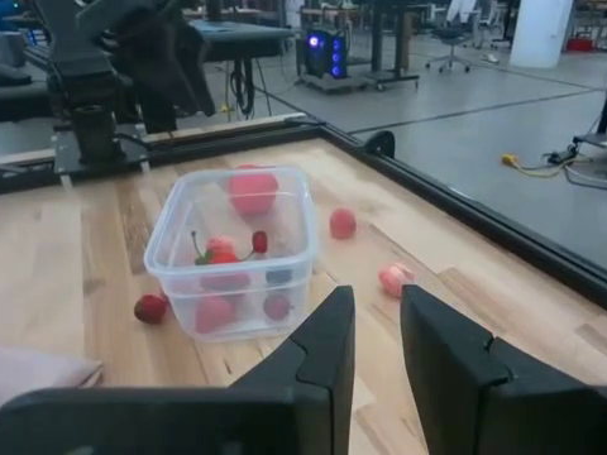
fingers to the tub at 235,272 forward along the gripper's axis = 151 mm
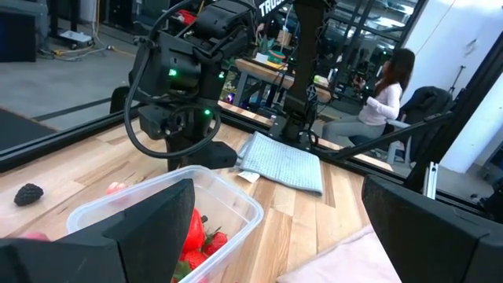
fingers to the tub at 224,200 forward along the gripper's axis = 191 mm
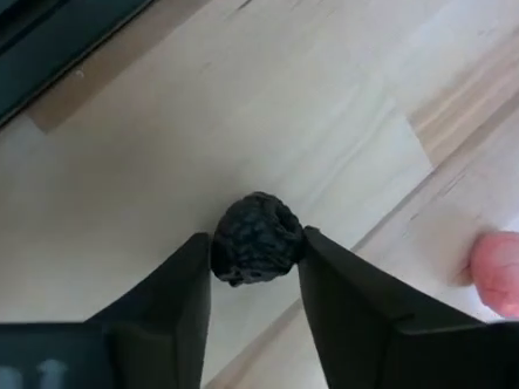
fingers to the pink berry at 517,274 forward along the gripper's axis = 8 mm
